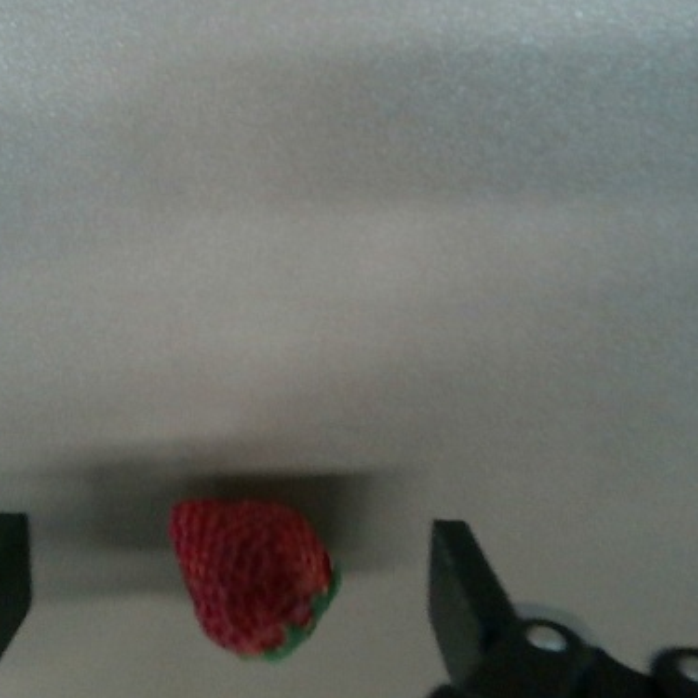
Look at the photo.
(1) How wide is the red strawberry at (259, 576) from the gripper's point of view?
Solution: 3.1 cm
